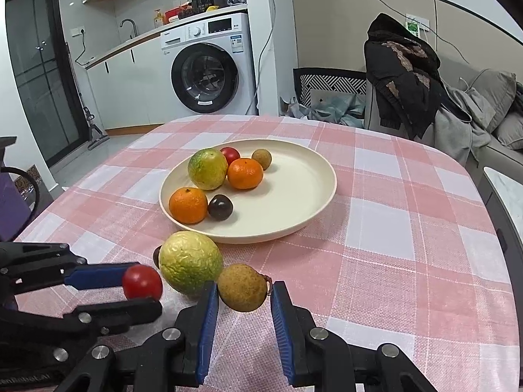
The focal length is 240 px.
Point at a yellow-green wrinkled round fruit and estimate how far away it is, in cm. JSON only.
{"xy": [207, 166], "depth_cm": 25.2}
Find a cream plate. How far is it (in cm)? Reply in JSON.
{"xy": [296, 189], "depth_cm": 26.5}
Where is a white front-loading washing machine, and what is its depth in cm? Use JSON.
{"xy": [225, 65], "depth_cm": 110.9}
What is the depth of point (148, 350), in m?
0.069
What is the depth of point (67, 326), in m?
0.089
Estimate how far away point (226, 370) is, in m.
0.140
